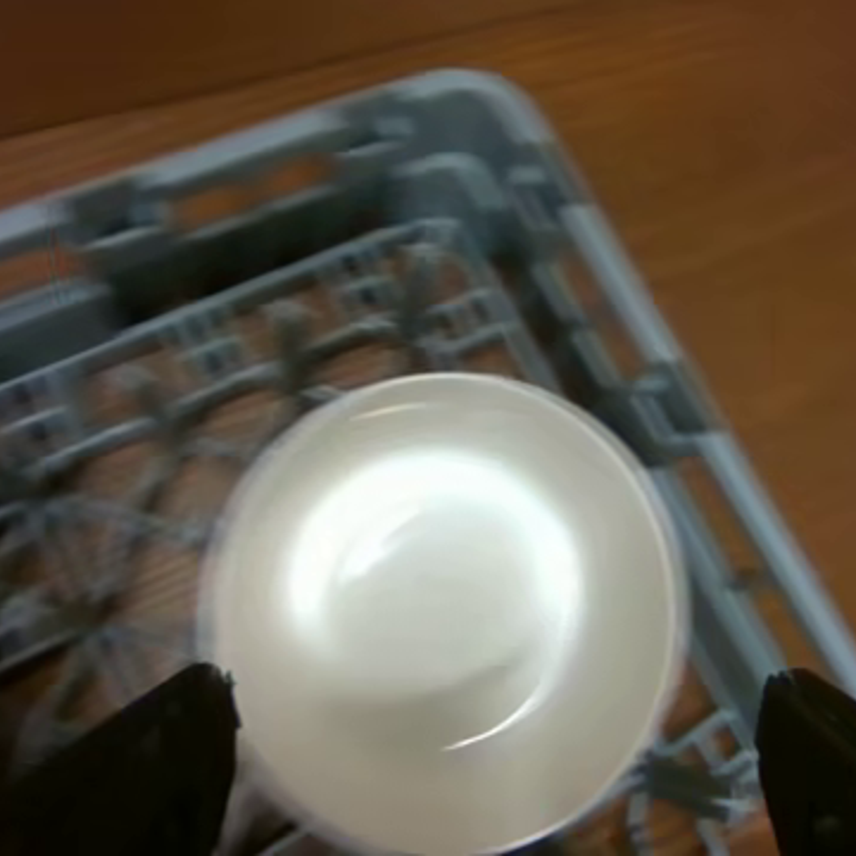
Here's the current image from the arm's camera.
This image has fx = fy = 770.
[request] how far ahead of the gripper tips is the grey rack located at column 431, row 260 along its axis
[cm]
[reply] roughly 28.2 centimetres
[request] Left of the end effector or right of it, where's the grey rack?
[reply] left
